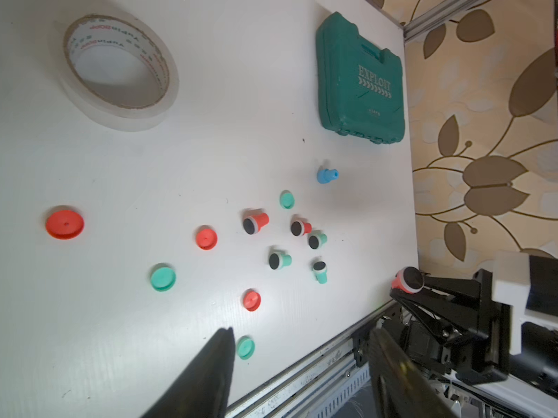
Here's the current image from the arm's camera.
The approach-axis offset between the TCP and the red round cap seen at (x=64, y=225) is 131 mm.
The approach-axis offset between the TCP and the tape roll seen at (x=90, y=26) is 205 mm.
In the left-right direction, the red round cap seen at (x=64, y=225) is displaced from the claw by 229 mm left.
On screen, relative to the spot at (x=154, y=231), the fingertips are lower.
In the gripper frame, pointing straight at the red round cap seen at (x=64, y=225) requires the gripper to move down.
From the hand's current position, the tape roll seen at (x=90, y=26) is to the left.
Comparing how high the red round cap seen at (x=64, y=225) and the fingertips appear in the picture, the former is higher.
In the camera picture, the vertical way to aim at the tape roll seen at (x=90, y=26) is up.
